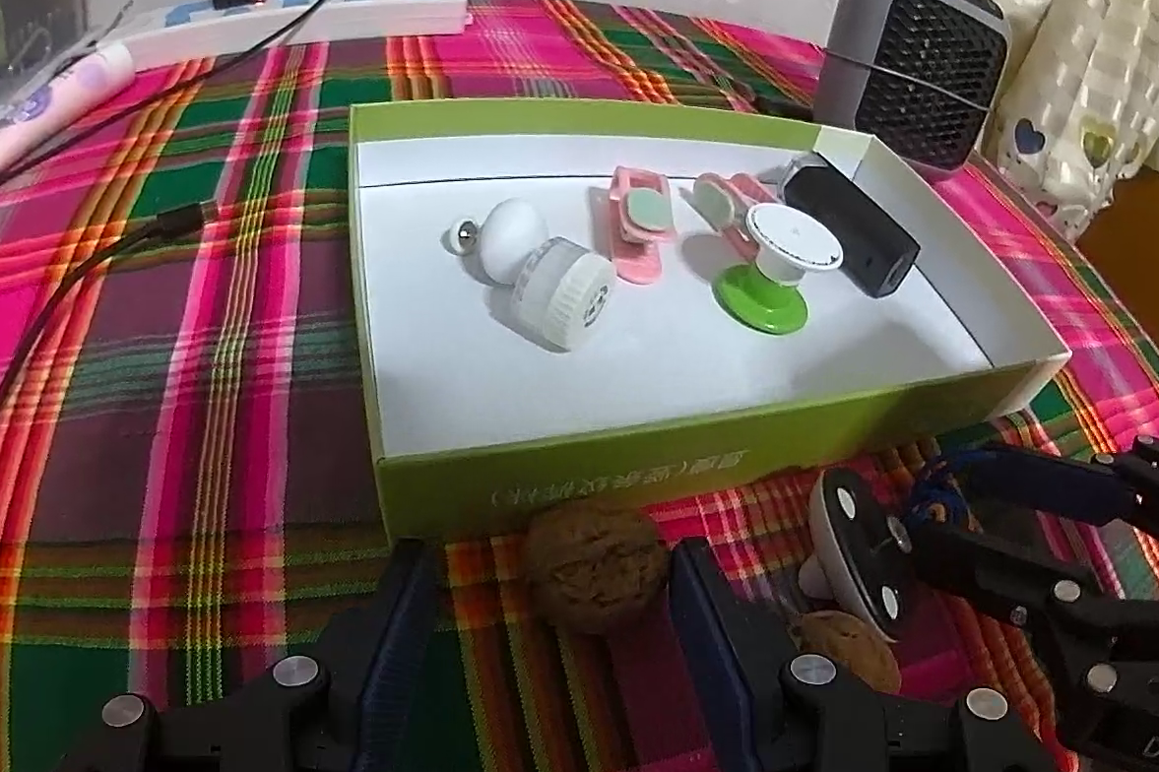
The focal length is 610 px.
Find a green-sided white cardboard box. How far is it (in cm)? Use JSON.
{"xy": [488, 424], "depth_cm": 15.1}
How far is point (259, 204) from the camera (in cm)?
19.6
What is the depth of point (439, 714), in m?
0.11
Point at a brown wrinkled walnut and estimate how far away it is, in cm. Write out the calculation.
Position in the image: (592, 562)
Opposite edges: (524, 554), (663, 583)
Span in pixels = √((663 − 524)² + (583 − 554)²) = 142 px
Actual span ≈ 2.7 cm
Distance = focal length × actual span / span in pixels = 610 × 2.7 / 142 = 11.6 cm
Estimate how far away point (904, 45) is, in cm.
23.9
